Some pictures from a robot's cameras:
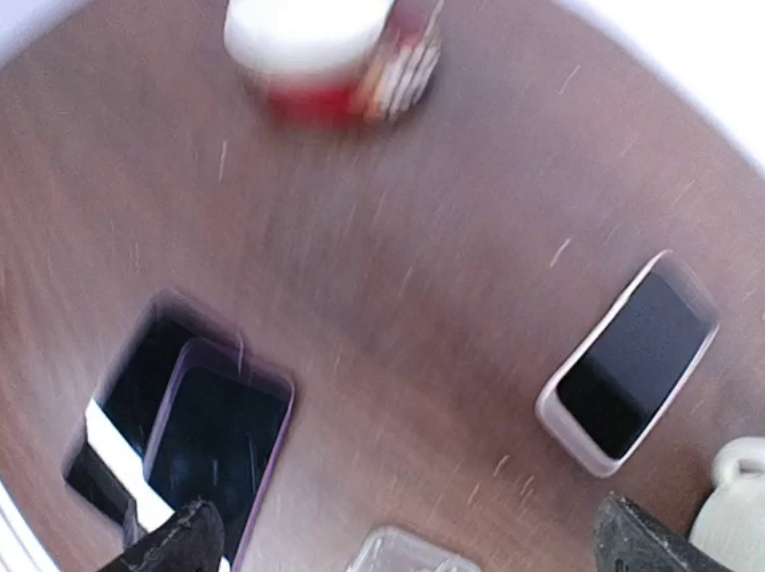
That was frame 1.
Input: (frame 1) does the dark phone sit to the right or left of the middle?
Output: right
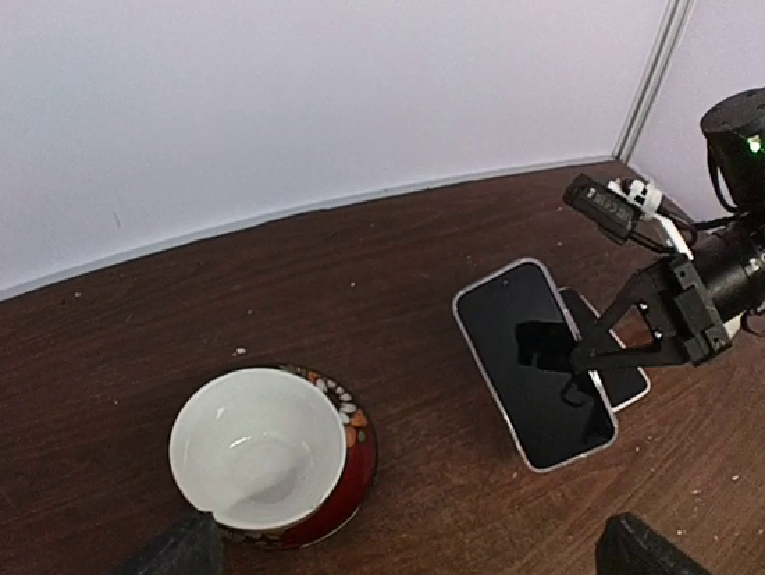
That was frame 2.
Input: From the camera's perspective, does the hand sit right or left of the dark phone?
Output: left
